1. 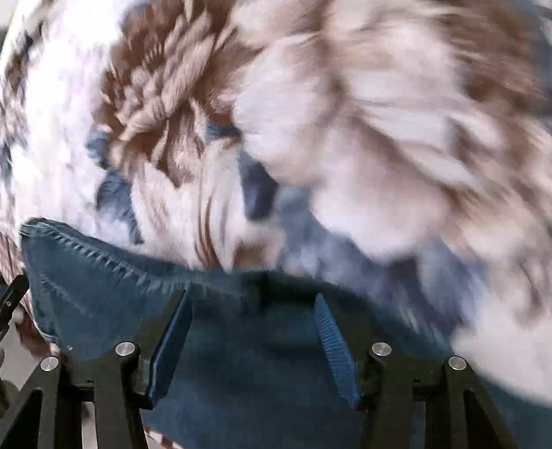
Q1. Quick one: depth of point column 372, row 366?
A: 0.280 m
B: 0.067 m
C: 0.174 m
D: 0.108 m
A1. B

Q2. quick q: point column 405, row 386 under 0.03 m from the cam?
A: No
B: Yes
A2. A

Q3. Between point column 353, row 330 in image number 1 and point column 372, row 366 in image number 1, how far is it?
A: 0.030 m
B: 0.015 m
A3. B

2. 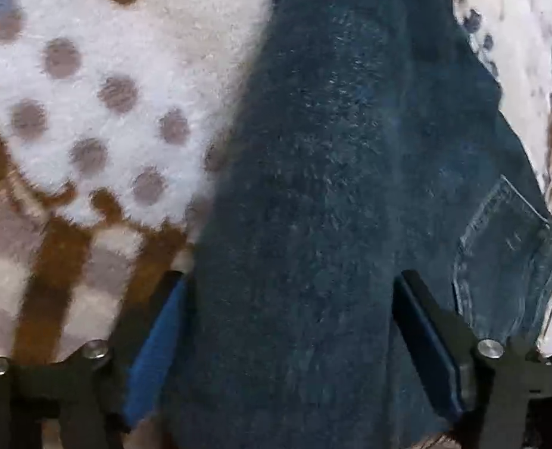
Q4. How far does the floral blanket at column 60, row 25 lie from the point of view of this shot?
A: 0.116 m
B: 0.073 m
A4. B

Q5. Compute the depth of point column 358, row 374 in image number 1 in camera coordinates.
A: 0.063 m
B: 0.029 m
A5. A

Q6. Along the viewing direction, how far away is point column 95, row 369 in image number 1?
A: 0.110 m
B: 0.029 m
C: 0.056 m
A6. C

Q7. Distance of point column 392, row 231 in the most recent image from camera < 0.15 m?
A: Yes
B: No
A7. A

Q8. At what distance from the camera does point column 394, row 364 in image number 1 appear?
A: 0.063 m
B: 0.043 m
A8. A

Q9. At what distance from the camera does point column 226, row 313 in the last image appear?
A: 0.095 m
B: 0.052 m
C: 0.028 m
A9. A

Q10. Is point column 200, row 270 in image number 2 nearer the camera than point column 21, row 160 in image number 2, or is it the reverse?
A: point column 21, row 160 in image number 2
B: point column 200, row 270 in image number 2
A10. A

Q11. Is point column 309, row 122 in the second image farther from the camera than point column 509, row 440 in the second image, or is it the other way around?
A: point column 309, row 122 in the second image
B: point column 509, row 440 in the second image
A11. A

